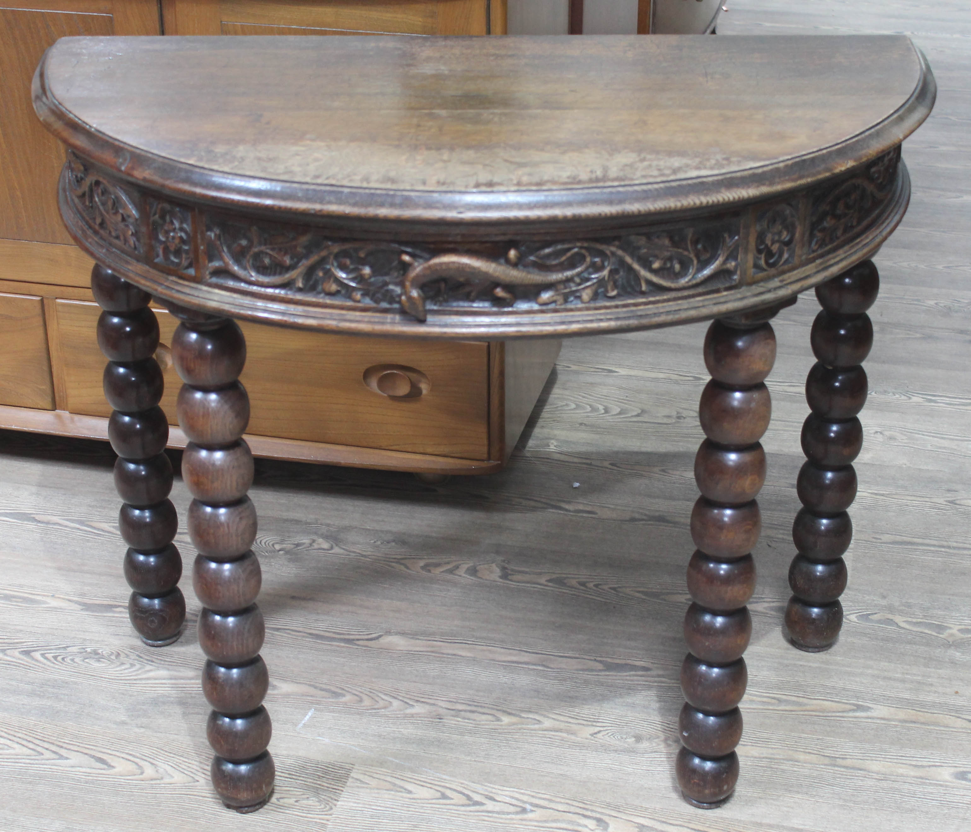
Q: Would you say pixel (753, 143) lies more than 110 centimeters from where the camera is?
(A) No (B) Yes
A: B
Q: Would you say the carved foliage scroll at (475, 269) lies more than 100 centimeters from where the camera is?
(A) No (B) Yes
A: B
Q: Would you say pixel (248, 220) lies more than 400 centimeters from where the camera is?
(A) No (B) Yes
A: A
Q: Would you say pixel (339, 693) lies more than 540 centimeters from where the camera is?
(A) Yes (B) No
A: B
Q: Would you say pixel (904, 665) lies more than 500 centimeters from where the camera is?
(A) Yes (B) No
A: B
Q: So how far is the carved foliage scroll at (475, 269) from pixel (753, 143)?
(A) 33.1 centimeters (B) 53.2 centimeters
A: A
